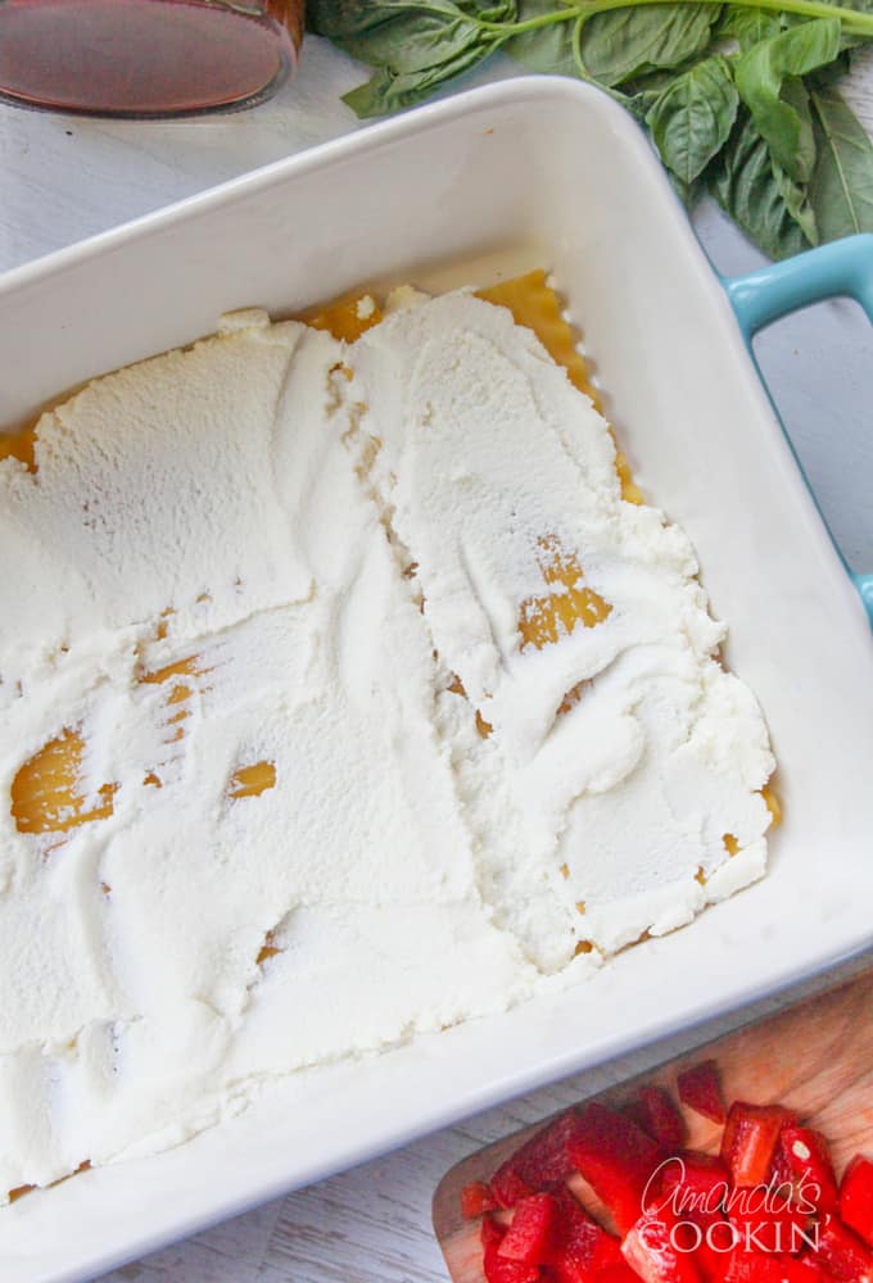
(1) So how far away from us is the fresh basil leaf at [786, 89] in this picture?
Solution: Roughly 53.8 cm from the viewpoint.
